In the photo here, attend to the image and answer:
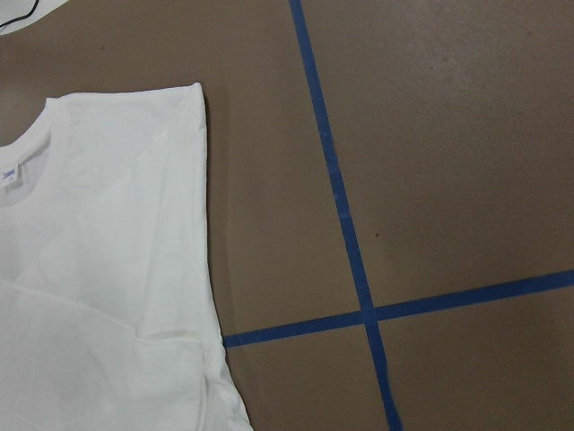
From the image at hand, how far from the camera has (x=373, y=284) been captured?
0.313 meters

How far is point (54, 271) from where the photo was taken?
0.442 m

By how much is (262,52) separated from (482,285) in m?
0.261

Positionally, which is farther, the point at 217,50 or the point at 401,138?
the point at 217,50

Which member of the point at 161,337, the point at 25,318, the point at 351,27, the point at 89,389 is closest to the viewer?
the point at 351,27

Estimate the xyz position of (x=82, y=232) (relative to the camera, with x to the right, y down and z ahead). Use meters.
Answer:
(-0.214, 0.019, 0.431)

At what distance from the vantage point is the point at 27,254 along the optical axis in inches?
18.14

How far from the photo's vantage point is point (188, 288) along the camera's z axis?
364 millimetres

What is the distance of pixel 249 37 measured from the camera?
0.375 m

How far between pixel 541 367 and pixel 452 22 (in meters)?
0.248

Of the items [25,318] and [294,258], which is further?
[25,318]

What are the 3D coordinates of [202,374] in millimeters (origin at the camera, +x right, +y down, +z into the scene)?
(-73, 136, 351)

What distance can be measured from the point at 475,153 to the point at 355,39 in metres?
0.133

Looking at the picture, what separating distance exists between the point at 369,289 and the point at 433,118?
0.136 m

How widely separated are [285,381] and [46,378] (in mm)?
272

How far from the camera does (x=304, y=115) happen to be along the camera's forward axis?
0.347m

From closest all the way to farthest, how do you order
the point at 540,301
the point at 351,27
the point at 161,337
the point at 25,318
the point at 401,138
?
the point at 540,301 < the point at 401,138 < the point at 351,27 < the point at 161,337 < the point at 25,318

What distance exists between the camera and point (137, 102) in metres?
0.419

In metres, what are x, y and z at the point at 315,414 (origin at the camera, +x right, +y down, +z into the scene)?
(0.021, 0.155, 0.321)

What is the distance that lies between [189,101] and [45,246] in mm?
230

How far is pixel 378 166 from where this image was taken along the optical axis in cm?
31.9

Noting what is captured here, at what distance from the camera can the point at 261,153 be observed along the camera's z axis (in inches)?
14.16

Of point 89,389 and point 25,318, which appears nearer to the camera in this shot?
point 89,389
